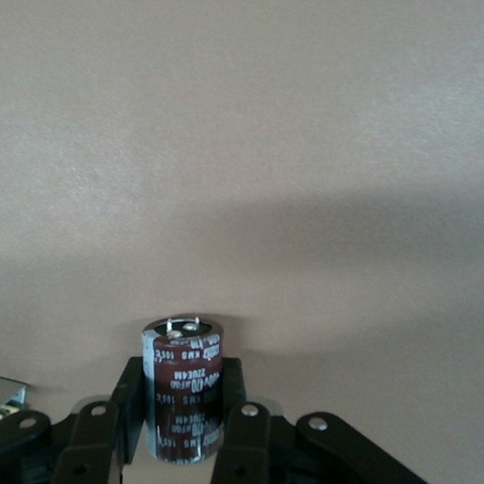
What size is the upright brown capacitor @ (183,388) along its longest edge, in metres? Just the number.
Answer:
0.051
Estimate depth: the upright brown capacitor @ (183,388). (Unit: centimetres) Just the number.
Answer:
13.4
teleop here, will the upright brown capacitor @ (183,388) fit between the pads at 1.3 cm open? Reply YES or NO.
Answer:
NO
